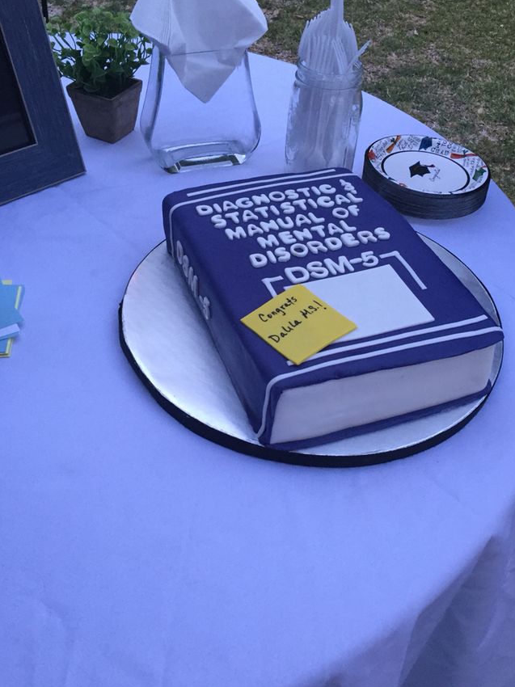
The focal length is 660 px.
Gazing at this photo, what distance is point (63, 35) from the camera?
88 cm

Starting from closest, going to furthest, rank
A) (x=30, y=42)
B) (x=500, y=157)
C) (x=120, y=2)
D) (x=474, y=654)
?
1. (x=474, y=654)
2. (x=30, y=42)
3. (x=500, y=157)
4. (x=120, y=2)

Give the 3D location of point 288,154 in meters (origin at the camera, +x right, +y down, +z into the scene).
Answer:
(0.04, -0.25, 0.86)

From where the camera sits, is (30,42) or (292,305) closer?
(292,305)

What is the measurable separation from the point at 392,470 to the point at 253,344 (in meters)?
0.16

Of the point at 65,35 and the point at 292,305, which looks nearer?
the point at 292,305

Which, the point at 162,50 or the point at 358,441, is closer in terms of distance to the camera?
the point at 358,441

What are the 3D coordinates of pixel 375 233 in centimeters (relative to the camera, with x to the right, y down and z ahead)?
(11, -11, 63)

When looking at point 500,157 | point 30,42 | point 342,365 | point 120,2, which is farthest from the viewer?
point 120,2

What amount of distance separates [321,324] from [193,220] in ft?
0.63

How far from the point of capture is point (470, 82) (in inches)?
113

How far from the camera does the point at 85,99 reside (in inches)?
34.9

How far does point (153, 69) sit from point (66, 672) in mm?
694

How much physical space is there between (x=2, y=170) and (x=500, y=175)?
1.93 metres

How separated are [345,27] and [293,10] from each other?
9.80 feet

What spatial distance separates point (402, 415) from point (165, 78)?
30.1 inches

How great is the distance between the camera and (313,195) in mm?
685

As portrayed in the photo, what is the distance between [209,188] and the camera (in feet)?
2.27

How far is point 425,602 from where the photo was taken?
0.47 m

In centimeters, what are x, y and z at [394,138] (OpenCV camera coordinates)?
(19, -29, 92)

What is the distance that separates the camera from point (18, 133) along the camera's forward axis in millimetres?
802

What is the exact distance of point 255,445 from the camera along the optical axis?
0.54 m

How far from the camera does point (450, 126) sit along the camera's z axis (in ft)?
8.40
